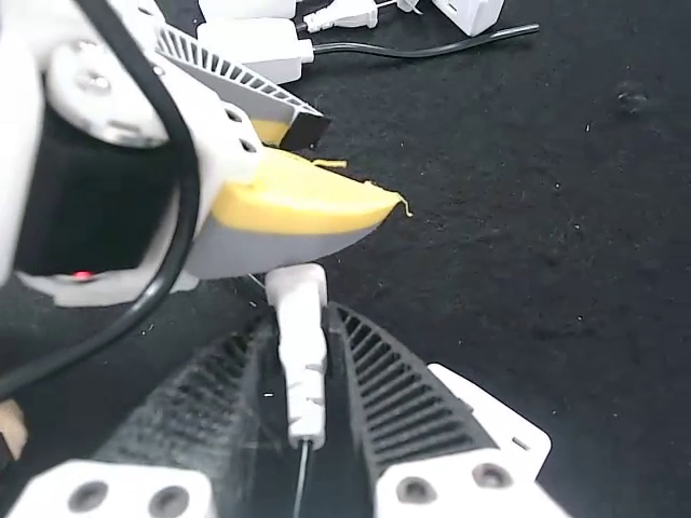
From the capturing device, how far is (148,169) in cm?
8.9

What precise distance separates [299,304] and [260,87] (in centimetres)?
6.8

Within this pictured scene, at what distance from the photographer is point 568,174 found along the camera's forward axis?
241mm

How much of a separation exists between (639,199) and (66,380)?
0.263 metres

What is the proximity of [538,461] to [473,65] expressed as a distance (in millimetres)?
203

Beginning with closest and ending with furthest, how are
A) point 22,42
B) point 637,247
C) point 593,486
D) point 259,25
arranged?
1. point 22,42
2. point 593,486
3. point 637,247
4. point 259,25

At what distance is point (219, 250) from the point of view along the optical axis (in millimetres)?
107

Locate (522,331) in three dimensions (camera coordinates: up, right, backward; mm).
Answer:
(-33, 76, -204)

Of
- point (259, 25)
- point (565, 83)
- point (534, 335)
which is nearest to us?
point (534, 335)

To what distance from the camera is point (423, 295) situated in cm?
20.9

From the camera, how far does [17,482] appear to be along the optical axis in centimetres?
16.9

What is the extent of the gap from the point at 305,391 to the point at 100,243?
5.4 cm

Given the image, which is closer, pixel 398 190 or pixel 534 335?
pixel 534 335

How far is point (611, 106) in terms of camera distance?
263mm

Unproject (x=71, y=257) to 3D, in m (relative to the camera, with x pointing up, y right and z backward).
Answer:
(-0.001, -0.050, -0.092)

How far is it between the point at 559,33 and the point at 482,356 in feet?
0.667

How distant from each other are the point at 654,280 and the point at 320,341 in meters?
0.176

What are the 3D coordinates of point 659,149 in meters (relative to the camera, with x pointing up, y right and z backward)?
(0.052, 0.164, -0.252)

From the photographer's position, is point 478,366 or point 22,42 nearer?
point 22,42

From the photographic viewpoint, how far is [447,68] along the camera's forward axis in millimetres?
268

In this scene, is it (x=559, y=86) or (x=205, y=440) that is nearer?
(x=205, y=440)

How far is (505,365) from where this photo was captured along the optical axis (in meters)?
0.197

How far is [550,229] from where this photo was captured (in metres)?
0.226
